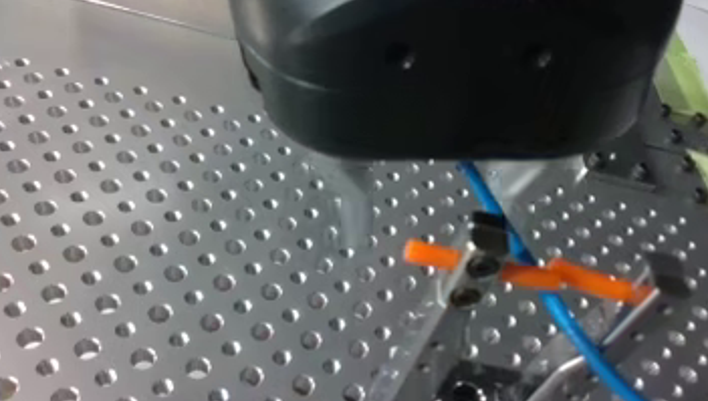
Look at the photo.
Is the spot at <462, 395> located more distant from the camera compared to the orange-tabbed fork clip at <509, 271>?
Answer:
yes
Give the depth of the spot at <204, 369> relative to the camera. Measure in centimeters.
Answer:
The spot at <204, 369> is at a depth of 24.0 cm.
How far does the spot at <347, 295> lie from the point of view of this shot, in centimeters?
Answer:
Measured from the camera, the spot at <347, 295> is 27.2 cm away.
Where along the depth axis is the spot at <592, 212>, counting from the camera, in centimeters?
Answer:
The camera is separated from the spot at <592, 212> by 34.8 cm.
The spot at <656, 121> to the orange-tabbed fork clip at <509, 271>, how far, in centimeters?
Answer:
Between the spot at <656, 121> and the orange-tabbed fork clip at <509, 271>, the distance is 40.6 cm.
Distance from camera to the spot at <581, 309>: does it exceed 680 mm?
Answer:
no
